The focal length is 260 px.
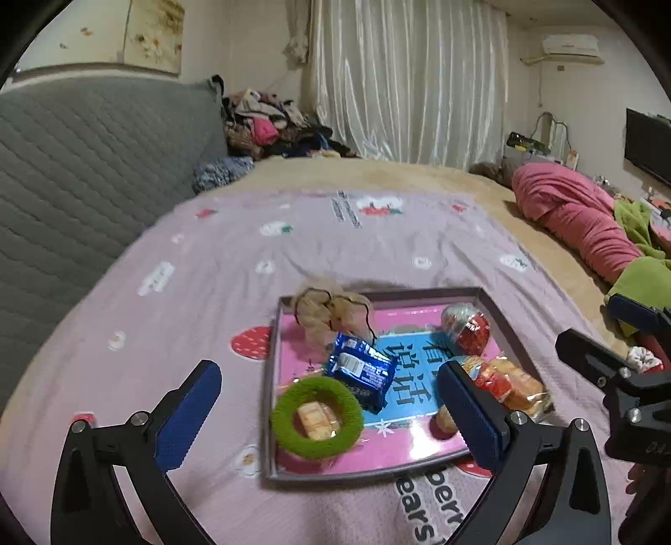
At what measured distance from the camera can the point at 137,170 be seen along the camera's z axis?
22.78 inches

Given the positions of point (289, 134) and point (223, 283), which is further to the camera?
point (289, 134)

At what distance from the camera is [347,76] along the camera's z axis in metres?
1.732

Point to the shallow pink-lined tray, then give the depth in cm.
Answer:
[419,442], 20.8 cm

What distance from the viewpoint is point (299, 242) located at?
0.489 meters

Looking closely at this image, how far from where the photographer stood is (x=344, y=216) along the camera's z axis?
23.47 inches

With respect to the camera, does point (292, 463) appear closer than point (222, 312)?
Yes

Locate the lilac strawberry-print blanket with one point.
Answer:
(210, 293)

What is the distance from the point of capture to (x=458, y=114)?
6.540 feet

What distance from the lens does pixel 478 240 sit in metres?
0.523

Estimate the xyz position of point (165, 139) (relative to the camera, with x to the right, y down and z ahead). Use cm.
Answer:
(-62.6, -55.8, 71.1)

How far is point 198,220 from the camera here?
1.911ft

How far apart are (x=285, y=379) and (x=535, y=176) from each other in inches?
37.64

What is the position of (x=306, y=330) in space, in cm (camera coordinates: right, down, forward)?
(-2.8, 4.8, 28.2)

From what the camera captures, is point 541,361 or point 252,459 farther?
point 541,361

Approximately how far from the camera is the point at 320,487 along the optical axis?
176 millimetres

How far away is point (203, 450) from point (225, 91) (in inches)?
105.19

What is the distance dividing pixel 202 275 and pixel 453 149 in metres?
2.752

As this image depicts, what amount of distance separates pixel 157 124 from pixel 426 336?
1.060 metres
